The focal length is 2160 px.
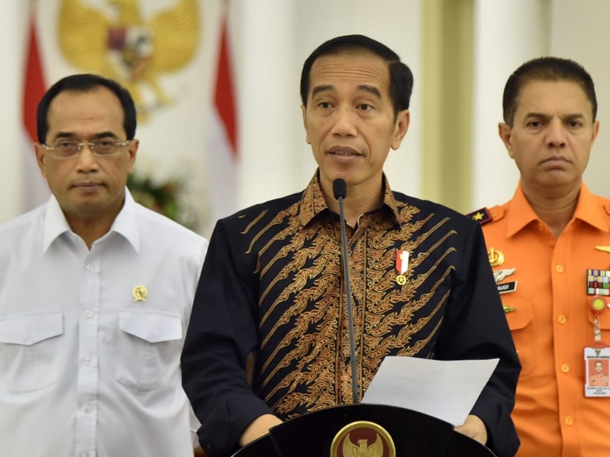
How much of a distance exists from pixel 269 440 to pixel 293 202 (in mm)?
1053

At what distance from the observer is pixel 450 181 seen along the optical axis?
71.1ft

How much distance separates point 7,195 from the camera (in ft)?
66.2

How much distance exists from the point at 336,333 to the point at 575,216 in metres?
1.59

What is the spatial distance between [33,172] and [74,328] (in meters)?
17.3

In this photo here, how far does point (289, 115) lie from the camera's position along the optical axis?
776 inches

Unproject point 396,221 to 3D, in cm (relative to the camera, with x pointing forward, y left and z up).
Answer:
(427, -18, 1)

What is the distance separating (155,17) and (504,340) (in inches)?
844

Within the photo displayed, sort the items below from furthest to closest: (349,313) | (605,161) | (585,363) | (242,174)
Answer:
(242,174), (605,161), (585,363), (349,313)

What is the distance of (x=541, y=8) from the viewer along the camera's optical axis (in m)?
20.6

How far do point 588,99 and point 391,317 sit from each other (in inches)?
60.0

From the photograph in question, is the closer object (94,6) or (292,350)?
(292,350)

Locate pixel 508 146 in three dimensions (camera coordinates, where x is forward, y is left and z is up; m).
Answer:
(5.62, -0.53, 0.21)

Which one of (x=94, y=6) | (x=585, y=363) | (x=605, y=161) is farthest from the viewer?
(x=94, y=6)

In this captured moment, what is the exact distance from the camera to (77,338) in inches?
230

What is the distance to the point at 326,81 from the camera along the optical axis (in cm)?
415

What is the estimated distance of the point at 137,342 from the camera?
588 centimetres

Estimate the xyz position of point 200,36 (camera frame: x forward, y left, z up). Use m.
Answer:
(25.15, 1.22, 2.24)

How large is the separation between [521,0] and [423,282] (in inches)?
521

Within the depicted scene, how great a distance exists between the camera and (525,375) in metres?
5.35

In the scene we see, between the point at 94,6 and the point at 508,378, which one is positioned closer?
the point at 508,378

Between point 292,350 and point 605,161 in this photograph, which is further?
point 605,161

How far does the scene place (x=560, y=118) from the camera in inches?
209
